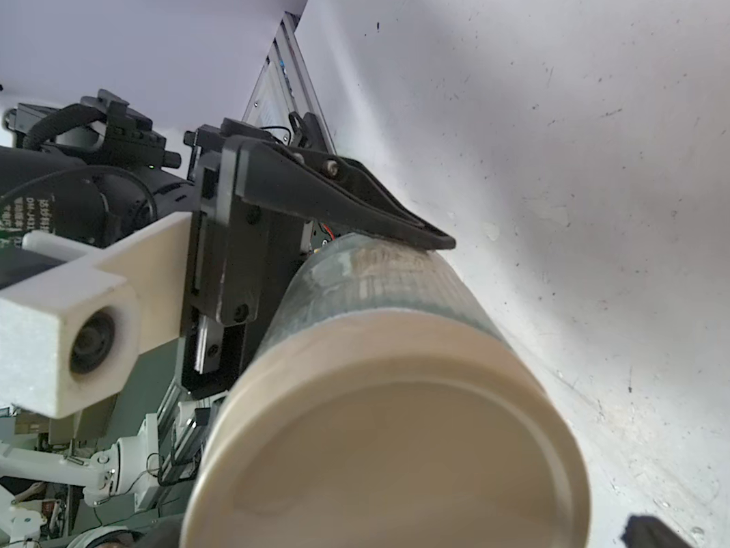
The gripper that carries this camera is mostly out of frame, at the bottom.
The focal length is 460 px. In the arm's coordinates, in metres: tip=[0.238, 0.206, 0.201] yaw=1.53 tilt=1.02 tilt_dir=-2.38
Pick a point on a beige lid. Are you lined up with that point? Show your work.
Beige lid: at (388, 518)
Going straight down, the gripper lands at: (403, 546)
Offset right in the picture: about 0.004 m
Offset up in the picture: about 0.007 m
Picture right, in the arm's axes = (cos(yaw), sin(yaw)) = (cos(1.53), sin(1.53)) = (0.041, 0.999)
Picture up, in the arm's axes = (-sin(yaw), cos(yaw)) = (-0.999, 0.041)
Move = offset right * picture right + offset up * picture up = 0.004 * (0.041, 0.999) + 0.007 * (-0.999, 0.041) = (-0.007, 0.004) m
Goal = tip + move = (0.238, 0.206) + (-0.007, 0.004) = (0.231, 0.210) m
Length of the move = sqrt((-0.007)^2 + 0.004^2) = 0.008 m
Lined up (within 0.02 m)? 0.008 < 0.02, so yes
